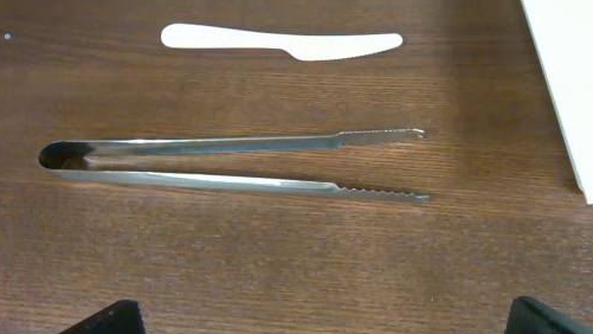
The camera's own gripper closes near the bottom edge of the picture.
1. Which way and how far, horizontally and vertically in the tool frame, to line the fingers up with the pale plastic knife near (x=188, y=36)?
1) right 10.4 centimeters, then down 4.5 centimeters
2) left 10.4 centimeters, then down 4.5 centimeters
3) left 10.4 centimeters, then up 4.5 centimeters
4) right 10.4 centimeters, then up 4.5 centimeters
3)
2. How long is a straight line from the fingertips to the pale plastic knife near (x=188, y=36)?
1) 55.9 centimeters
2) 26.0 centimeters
2)
